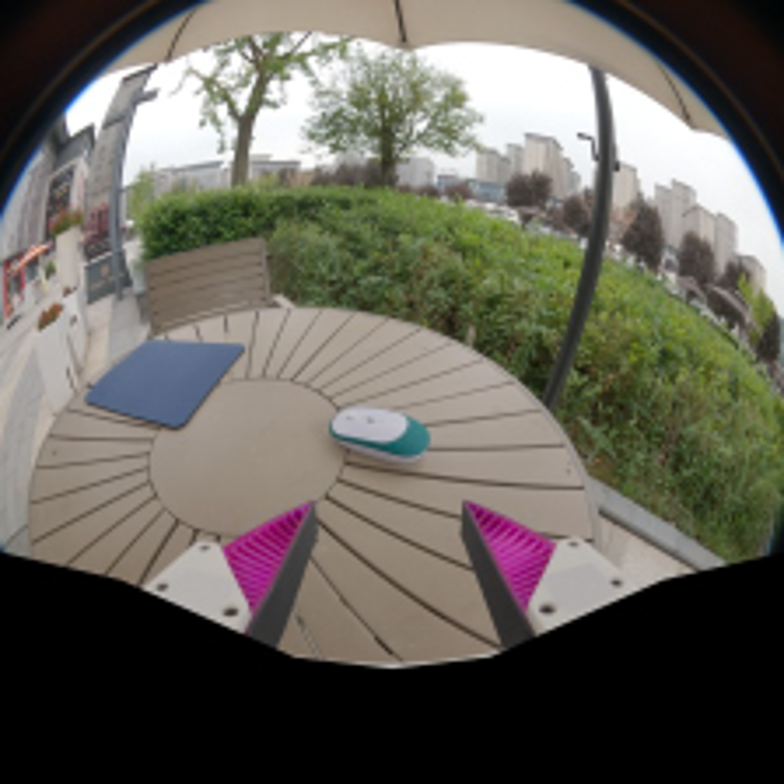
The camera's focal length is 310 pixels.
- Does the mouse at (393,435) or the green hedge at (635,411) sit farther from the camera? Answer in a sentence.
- Of the mouse at (393,435) and the green hedge at (635,411), the more remote from the camera is the green hedge.
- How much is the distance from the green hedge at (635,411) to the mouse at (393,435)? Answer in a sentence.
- Going straight from the green hedge at (635,411) to the mouse at (393,435) covers 149 centimeters.
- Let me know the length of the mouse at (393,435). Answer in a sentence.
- Measured along its longest side, the mouse at (393,435) is about 10 centimeters.
